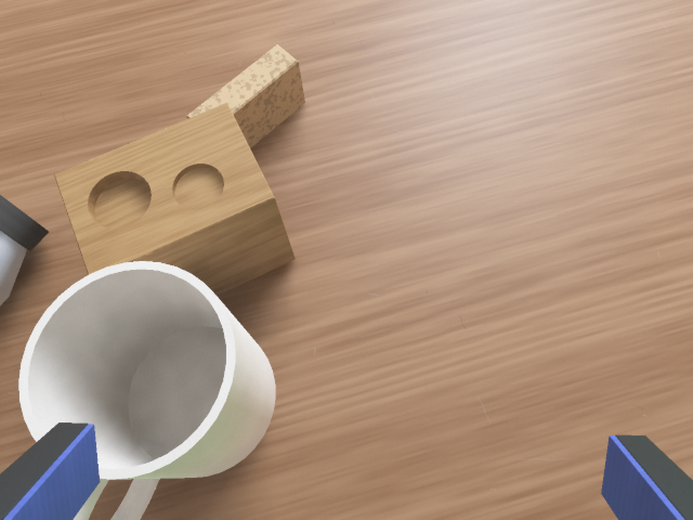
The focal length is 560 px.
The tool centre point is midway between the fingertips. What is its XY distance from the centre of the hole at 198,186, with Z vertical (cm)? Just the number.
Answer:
12
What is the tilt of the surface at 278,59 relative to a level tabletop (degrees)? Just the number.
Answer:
0
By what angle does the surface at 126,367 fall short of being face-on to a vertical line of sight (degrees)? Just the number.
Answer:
90
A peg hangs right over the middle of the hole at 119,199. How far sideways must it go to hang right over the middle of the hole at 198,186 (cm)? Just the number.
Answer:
3
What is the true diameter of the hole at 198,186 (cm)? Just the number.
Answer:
2
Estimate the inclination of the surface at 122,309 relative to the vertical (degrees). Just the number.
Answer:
0
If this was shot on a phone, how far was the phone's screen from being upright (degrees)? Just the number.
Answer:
69
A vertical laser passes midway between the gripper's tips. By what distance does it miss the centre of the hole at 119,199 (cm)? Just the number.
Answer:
14
